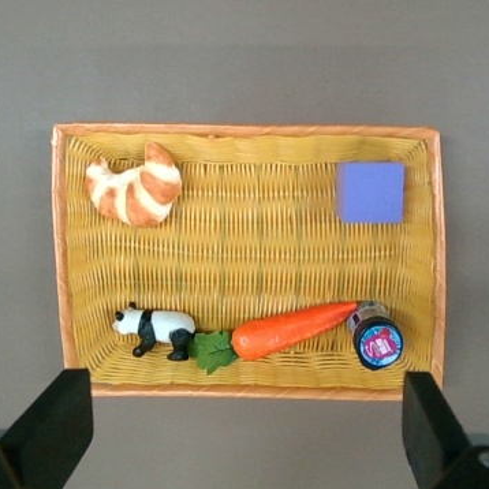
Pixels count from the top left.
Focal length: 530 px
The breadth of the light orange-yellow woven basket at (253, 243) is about 27.9 centimeters.
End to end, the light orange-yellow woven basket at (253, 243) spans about 39.8 centimeters.
